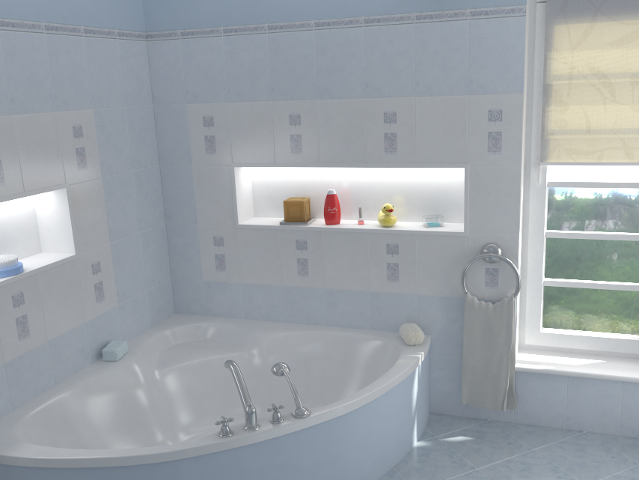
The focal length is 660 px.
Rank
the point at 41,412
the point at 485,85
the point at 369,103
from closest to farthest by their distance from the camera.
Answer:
the point at 41,412, the point at 485,85, the point at 369,103

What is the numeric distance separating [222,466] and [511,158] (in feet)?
6.16

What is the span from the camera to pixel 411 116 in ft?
10.6

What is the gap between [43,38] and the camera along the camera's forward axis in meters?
2.95

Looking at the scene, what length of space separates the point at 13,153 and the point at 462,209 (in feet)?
6.96

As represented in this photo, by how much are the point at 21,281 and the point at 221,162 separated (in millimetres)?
1233

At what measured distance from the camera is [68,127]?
10.2ft

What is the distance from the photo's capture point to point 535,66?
124 inches

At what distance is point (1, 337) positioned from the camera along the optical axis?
2780 mm

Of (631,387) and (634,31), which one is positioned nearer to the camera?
(634,31)

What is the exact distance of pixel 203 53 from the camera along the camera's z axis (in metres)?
3.54

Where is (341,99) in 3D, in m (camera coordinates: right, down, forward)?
(0.11, -0.70, 3.33)

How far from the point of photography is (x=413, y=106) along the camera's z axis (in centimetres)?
322

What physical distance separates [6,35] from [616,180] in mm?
2784

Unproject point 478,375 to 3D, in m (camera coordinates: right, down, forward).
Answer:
(0.81, 0.69, 3.34)

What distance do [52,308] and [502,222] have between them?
214cm

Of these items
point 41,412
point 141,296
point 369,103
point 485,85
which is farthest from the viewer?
point 141,296

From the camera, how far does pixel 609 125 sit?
3.09 m

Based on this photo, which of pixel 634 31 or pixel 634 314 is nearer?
pixel 634 31

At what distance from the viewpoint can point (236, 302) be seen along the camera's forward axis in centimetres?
382

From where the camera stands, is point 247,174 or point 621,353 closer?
point 621,353

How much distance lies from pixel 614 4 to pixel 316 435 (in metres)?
2.30

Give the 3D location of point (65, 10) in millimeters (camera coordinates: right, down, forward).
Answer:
(-1151, -1037, 3069)
